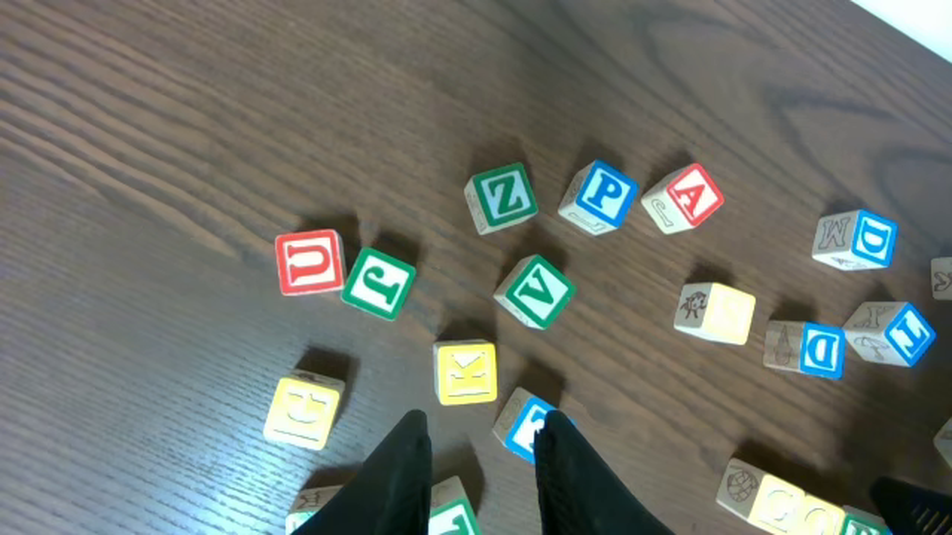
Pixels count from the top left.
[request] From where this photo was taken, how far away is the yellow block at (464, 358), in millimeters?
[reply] 252 mm
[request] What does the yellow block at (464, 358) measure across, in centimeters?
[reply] 3.1 cm
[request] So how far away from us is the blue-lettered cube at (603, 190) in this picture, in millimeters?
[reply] 272 mm
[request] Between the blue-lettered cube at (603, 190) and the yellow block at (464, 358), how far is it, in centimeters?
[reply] 12.1 cm
